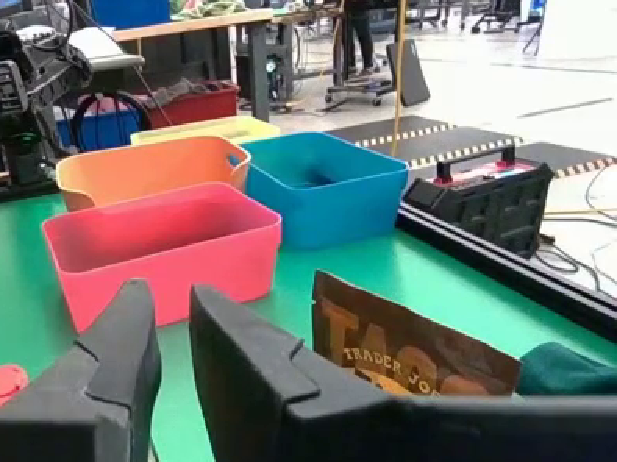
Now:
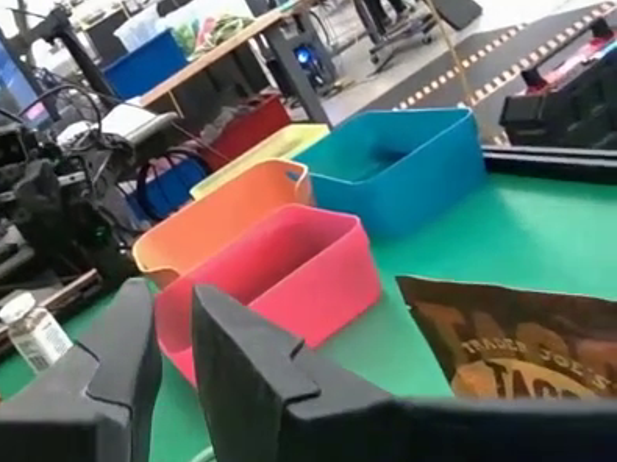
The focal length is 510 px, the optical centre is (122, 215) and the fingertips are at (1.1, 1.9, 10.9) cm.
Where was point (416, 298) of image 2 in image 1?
[325, 297]
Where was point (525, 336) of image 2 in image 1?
[405, 358]
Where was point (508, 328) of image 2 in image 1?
[393, 347]
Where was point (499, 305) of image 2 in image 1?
[398, 325]
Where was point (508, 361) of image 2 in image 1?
[376, 375]
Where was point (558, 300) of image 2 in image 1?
[454, 336]
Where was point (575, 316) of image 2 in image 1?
[460, 353]
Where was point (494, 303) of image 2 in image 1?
[394, 322]
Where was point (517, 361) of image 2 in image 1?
[385, 377]
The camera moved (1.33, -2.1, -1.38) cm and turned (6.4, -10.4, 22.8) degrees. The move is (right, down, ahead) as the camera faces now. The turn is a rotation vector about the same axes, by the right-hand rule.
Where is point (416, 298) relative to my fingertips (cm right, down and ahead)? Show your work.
Match in image 1: (325, 297)
Lens distortion: small
Corrected for the turn = (325, 297) rotated by (-6.4, 10.4, -22.8) degrees = (475, 251)
Parallax in x = 475 - 416 = 59 px
Pixels from centre = 475 - 122 = 353 px
Depth = (focal length · move right - pixels from centre · move ahead) / parallax = (510 · 1.33 - 353 · (-1.38)) / 59 = (678.3 - (-487.14)) / 59 = 1165.44 / 59 = 19.8 cm
Right of the camera ≈ 11.6 cm
Down from the camera ≈ 3.3 cm
Offset = (right, down, depth) - fingertips = (11.6, 3.3, 19.8) - (1.1, 1.9, 10.9) = (10.5, 1.4, 8.9) cm
Between the fingers? no
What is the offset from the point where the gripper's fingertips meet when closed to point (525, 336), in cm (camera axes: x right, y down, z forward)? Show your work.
Match in image 1: (405, 358)
Lens distortion: small
Corrected for the turn = (405, 358) rotated by (-6.4, 10.4, -22.8) degrees = (604, 281)
Parallax in x = 604 - 525 = 79 px
Pixels from centre = 604 - 122 = 482 px
Depth = (focal length · move right - pixels from centre · move ahead) / parallax = (510 · 1.33 - 482 · (-1.38)) / 79 = (678.3 - (-665.16)) / 79 = 1343.46 / 79 = 17.0 cm
Right of the camera ≈ 13.6 cm
Down from the camera ≈ 4.1 cm
Offset = (right, down, depth) - fingertips = (13.6, 4.1, 17.0) - (1.1, 1.9, 10.9) = (12.5, 2.2, 6.1) cm
Between the fingers? no
